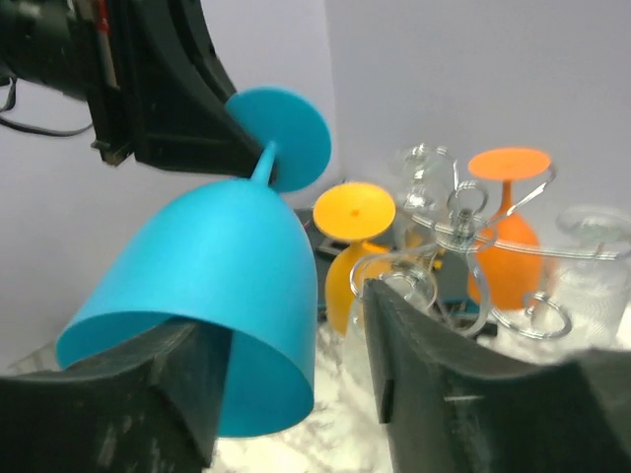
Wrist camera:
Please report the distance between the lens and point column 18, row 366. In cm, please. About 67.7 cm.
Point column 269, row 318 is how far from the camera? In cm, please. About 12.0 cm.
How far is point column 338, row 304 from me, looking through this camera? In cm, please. About 40.9 cm.
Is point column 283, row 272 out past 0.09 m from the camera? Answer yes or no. Yes.
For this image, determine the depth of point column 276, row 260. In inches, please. About 5.5 in.
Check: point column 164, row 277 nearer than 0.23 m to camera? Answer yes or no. Yes.
